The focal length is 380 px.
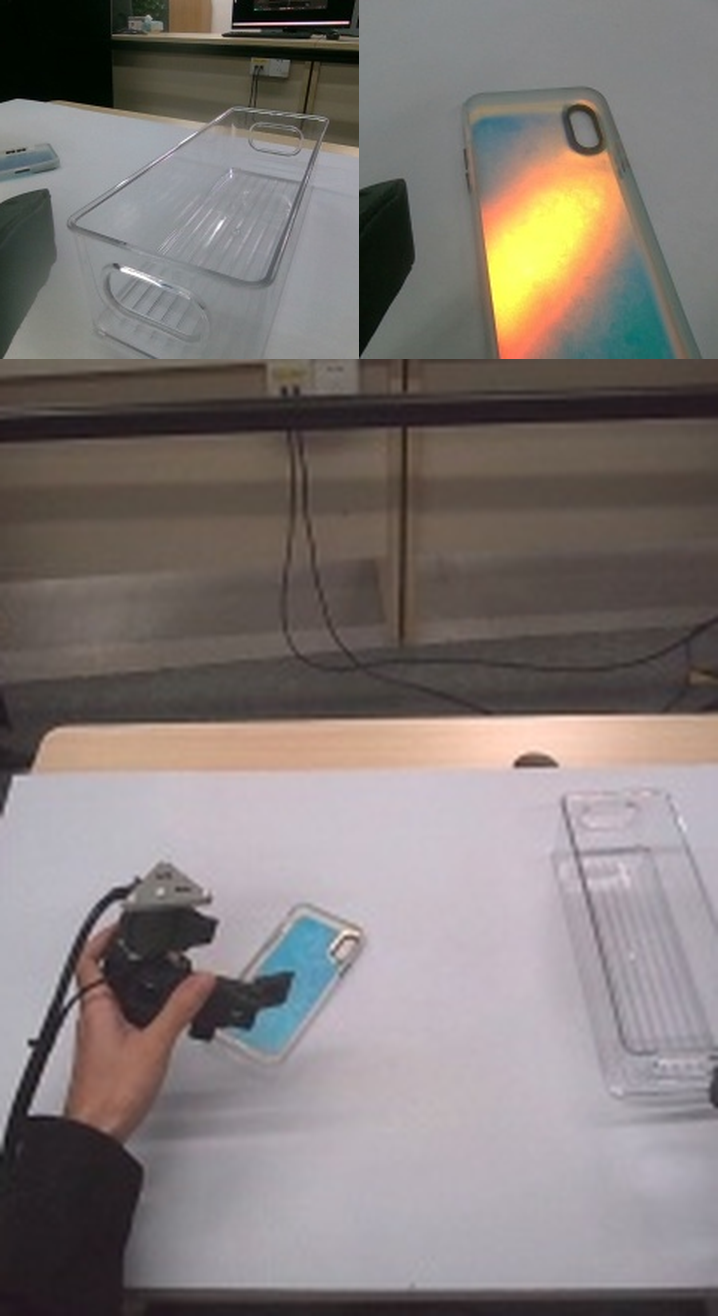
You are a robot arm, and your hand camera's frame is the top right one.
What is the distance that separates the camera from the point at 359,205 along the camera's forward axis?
7.7cm

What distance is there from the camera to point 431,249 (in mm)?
155

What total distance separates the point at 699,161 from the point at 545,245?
96 mm

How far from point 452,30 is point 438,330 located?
168 mm

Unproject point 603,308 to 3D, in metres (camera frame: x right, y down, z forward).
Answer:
(0.026, 0.051, 0.150)

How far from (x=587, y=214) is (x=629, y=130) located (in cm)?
5.9

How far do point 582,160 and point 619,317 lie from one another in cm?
7.4

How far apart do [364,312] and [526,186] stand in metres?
0.109

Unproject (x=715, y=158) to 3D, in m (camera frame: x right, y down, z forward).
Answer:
(0.094, -0.011, 0.200)

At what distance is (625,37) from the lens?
0.244 m

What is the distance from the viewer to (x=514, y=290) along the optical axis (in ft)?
0.493

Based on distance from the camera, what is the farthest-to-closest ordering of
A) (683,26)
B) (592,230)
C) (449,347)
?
(683,26) → (592,230) → (449,347)

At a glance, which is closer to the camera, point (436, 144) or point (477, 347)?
point (477, 347)

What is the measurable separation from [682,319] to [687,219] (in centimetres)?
4.6

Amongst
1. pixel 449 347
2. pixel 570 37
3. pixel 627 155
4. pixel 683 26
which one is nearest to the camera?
pixel 449 347

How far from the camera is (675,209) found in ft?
0.588

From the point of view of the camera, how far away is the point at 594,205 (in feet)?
0.571

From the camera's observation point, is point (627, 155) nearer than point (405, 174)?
No

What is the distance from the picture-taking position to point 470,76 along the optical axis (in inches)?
8.18

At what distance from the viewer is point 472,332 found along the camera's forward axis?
0.141 m

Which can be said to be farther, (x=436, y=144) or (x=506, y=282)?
(x=436, y=144)

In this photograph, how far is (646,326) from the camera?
0.488ft

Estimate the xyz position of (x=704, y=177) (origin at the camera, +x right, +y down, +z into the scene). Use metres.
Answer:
(0.085, -0.001, 0.192)
